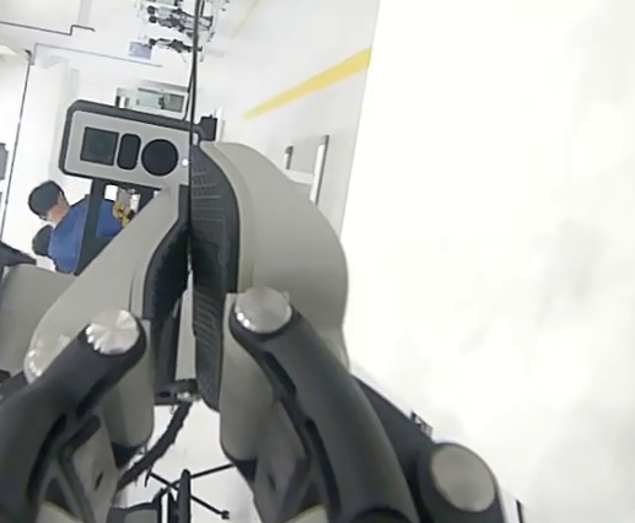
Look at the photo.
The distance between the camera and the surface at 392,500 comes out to 0.07 m.
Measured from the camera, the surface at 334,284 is 0.10 m away.
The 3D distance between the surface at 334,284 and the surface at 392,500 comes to 0.04 m.
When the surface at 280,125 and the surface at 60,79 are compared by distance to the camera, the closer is the surface at 280,125.
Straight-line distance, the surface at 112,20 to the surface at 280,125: 3.66 m.
